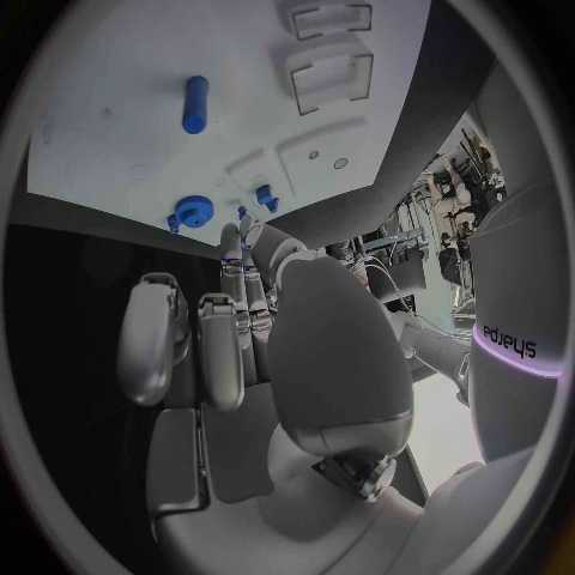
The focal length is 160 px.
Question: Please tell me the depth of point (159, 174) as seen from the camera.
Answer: It's roughly 0.135 metres from the lens.

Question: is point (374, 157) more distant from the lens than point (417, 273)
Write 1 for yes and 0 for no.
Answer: 0

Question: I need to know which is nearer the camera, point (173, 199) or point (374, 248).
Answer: Point (173, 199).

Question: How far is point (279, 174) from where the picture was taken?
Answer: Roughly 0.205 metres.

